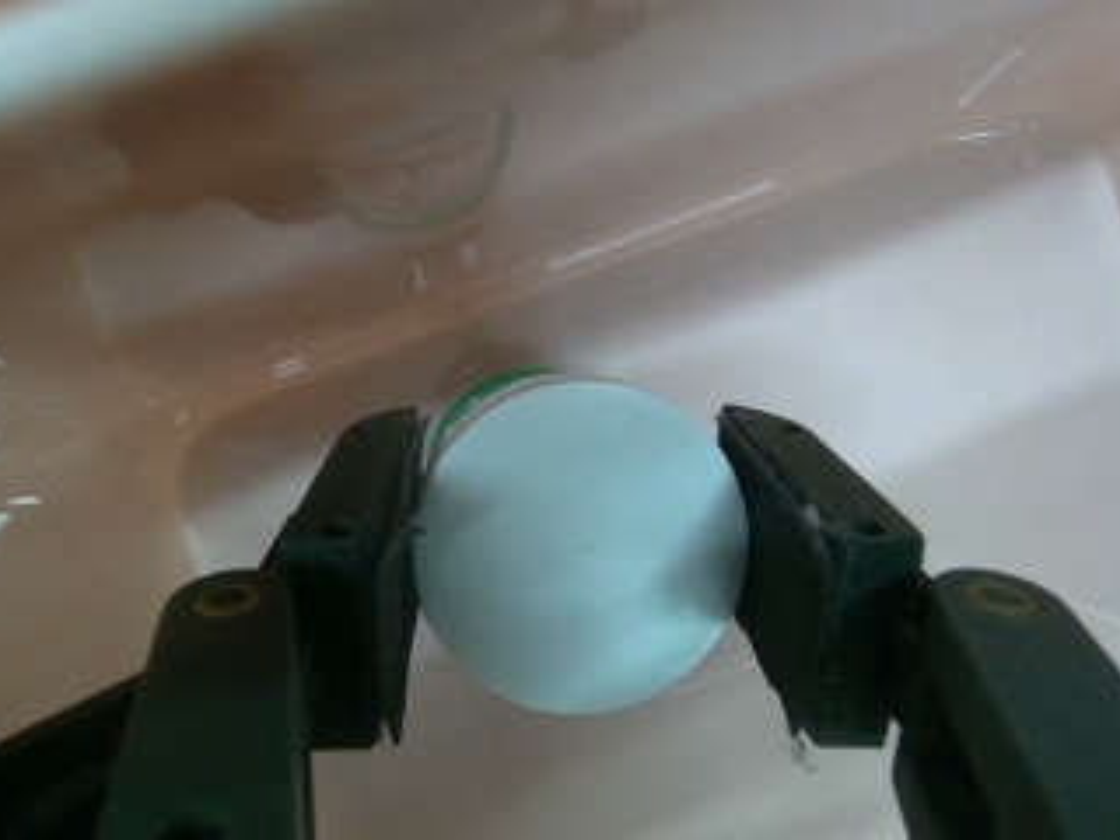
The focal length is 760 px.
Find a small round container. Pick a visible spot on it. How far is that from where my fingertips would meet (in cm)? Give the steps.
Where the fingertips would meet: at (562, 470), depth ~ 11.4 cm
Small round container: at (582, 547), depth ~ 9.0 cm
Ahead = object depth - fingertip depth = 9.0 - 11.4 = -2.4 cm
Right of the fingertips ~ 0.0 cm
Down from the fingertips ~ 0.8 cm
Total distance = sqrt(ahead**2 + right**2 + down**2) = sqrt((-2.4)**2 + 0.0**2 + 0.8**2) = 2.5 cm
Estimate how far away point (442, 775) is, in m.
0.158
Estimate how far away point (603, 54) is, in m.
0.144
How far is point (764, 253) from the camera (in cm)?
15.3
